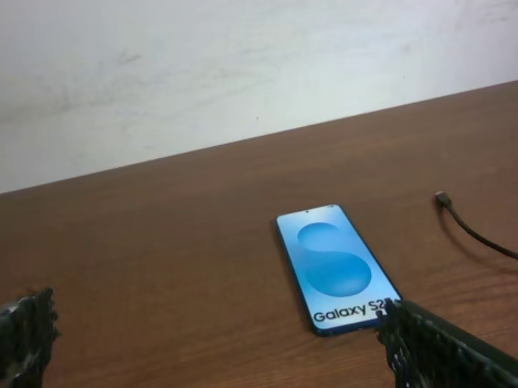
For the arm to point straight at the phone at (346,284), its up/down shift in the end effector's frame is 13.6 cm down.
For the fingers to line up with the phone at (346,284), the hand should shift 10.4 cm to the right.
